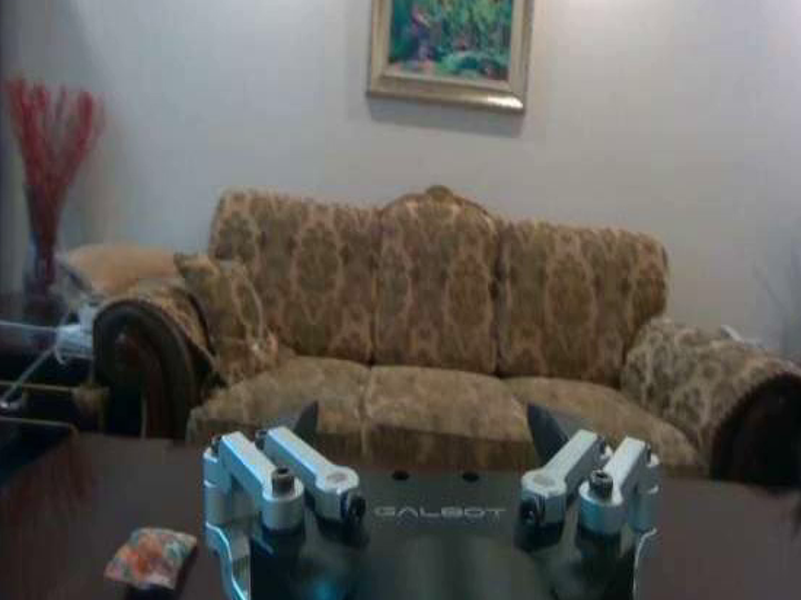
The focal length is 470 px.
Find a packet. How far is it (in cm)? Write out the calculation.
Location: (152, 555)
Endpoints: (122, 546), (179, 567)
Apparent size = sqrt((179 - 122)^2 + (567 - 546)^2) = 61 px
Actual size: about 8.3 cm
Depth = focal length * actual size / apparent size = 470 * 8.3 / 61 = 64.0 cm
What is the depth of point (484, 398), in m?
1.617
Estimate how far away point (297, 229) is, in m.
2.032
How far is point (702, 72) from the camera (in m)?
2.317
